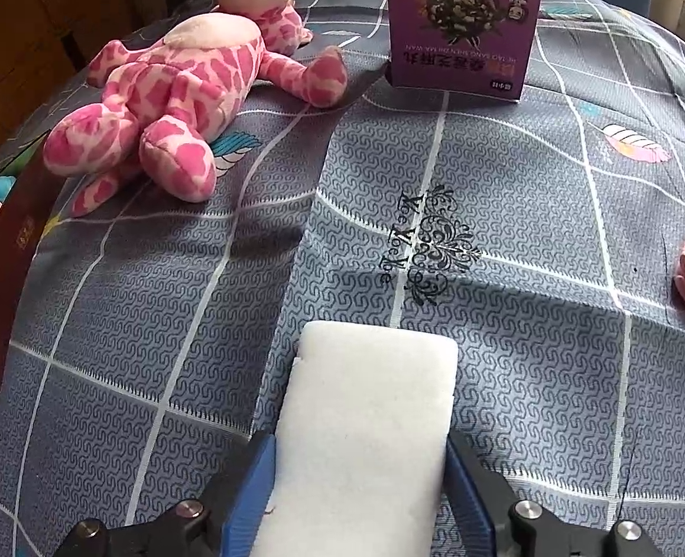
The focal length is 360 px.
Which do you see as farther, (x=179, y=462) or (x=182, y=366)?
(x=182, y=366)

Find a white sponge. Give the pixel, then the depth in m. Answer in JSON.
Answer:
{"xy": [366, 461], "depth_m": 0.100}

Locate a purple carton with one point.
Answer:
[462,26]

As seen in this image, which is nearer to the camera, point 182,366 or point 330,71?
point 182,366

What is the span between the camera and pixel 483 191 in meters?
0.185

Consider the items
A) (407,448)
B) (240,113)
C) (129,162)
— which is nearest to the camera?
(407,448)

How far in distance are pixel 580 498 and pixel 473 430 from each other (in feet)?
0.170

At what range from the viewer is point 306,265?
14.9 cm

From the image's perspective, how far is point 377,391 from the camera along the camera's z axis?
4.47 inches

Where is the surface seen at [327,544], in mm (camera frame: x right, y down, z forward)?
(-5, 77, 85)

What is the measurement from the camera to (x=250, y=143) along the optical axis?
0.725ft

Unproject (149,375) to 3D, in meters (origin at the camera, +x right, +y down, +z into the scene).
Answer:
(-0.088, 0.040, 0.144)

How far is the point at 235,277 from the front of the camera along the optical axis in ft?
0.546

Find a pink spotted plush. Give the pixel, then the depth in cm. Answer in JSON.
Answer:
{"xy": [177, 100], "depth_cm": 18.6}

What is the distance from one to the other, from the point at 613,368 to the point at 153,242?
0.800ft

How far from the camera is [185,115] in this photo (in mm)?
190

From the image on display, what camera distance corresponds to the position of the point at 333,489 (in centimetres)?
9.6

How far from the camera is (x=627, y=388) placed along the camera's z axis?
11.4cm

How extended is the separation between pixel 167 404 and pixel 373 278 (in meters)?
0.104

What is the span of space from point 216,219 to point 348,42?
0.828ft
